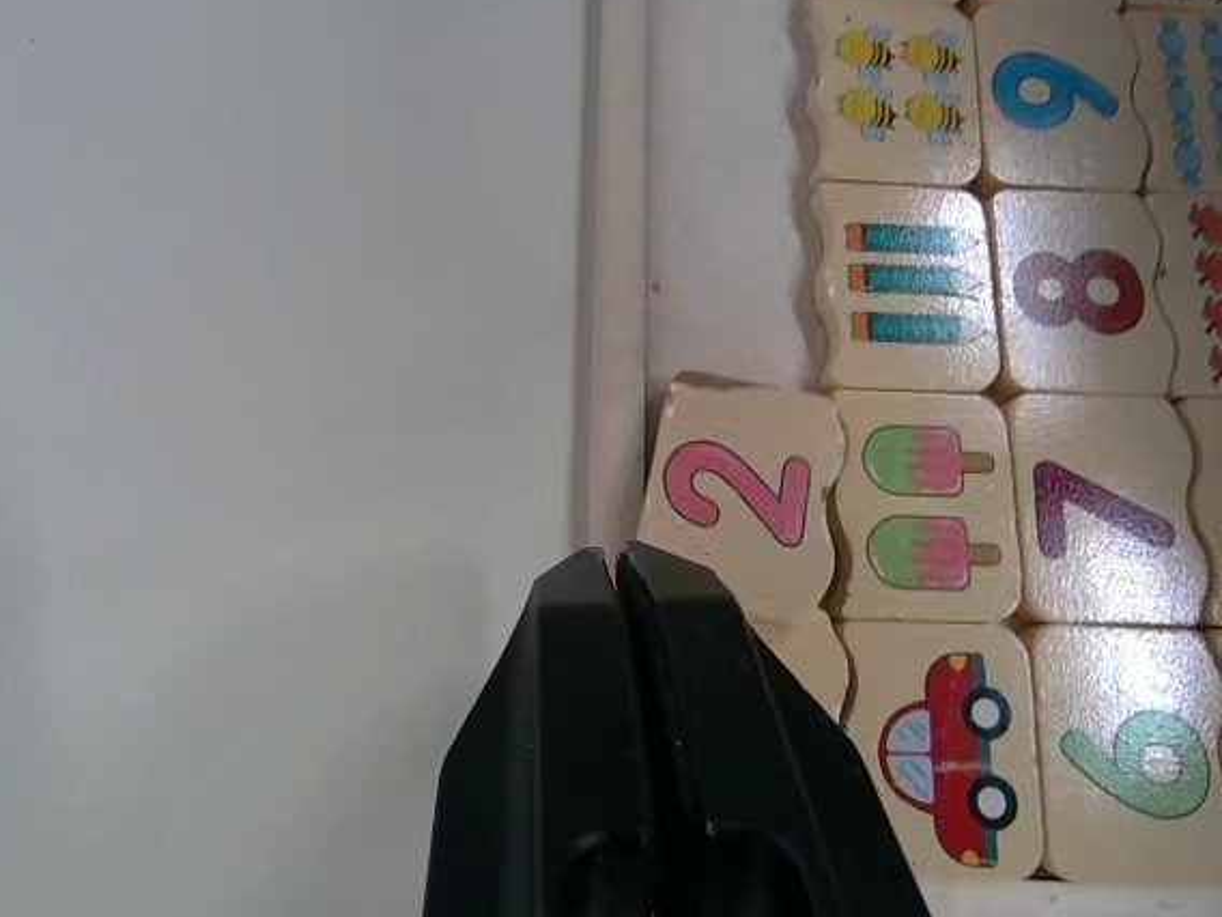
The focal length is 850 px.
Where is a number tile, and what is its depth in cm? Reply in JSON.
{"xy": [1128, 700], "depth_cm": 11.9}
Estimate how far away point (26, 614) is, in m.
0.124
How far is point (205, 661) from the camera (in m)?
0.123
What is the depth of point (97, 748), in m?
0.120
